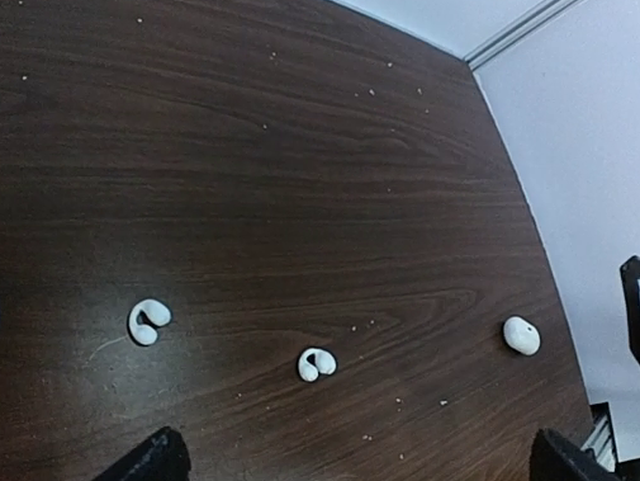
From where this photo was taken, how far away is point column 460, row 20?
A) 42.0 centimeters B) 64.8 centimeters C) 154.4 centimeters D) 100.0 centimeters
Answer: B
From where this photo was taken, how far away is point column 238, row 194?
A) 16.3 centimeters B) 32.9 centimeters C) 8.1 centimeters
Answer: B
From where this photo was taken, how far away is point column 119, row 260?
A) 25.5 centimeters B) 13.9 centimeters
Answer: A
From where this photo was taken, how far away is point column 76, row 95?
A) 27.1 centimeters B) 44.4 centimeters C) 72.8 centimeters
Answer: A
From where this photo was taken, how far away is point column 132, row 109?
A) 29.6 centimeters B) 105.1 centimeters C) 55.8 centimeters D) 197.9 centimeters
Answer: A
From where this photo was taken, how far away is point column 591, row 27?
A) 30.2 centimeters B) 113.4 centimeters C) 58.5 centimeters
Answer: C
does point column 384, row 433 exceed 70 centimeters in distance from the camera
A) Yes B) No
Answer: B
